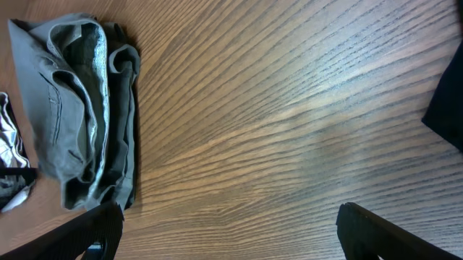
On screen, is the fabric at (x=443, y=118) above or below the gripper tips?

above

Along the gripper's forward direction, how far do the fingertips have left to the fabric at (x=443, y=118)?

6.4 centimetres

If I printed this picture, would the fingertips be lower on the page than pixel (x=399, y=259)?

no

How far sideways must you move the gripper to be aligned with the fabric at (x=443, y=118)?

right 13.3 centimetres

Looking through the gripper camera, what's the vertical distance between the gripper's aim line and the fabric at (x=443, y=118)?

up 1.7 centimetres

